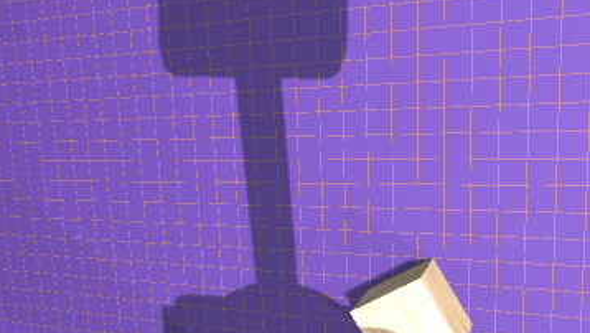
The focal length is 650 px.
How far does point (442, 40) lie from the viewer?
0.34m

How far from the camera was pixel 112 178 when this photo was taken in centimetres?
41.7

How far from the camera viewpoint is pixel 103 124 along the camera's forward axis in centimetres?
41.4

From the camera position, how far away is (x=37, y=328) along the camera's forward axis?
0.46 meters

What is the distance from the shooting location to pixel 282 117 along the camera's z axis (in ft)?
1.22

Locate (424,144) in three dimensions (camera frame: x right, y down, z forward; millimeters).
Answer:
(67, -11, 347)

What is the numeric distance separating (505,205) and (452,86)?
66 mm

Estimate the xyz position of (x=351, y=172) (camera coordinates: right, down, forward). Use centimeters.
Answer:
(3.1, 0.3, 36.2)

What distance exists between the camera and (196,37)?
38.4 centimetres

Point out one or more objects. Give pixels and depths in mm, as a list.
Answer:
- block (412,320): 317 mm

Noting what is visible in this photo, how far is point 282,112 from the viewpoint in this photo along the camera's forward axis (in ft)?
1.22

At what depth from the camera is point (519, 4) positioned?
0.32 meters
